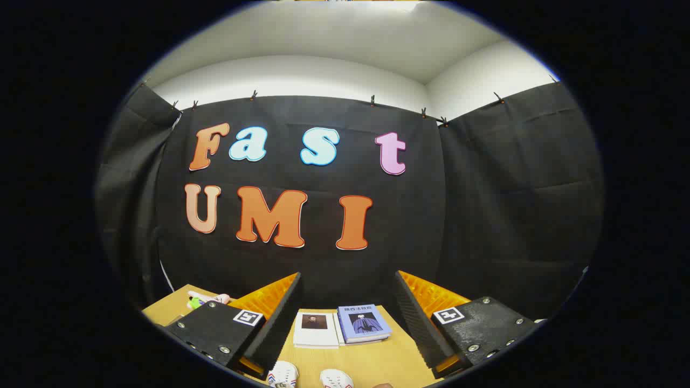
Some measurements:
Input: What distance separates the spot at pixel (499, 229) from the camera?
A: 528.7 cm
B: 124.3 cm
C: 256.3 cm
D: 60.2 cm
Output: D
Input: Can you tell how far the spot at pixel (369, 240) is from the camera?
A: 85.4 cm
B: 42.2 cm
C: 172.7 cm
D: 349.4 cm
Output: A
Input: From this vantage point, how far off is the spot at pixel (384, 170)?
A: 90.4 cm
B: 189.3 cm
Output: A
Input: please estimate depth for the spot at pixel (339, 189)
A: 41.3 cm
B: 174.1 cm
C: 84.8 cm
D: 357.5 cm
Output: C
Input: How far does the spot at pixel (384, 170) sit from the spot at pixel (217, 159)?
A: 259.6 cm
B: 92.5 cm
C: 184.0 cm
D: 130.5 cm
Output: B
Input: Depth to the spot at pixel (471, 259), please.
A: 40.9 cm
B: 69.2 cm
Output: B
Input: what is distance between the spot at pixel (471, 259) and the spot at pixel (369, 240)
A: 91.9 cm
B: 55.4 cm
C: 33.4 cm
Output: B
